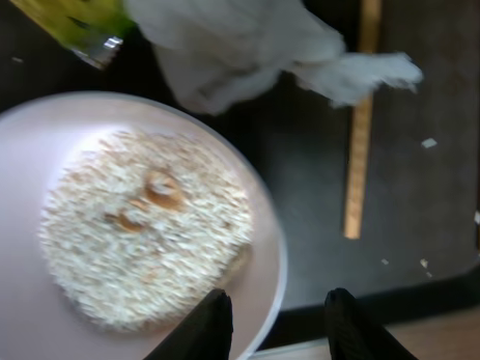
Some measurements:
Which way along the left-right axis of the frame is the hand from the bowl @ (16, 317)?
right
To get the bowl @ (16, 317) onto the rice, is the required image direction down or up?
up
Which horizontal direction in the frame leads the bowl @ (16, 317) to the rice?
right
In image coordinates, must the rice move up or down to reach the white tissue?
up
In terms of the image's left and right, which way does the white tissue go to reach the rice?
left
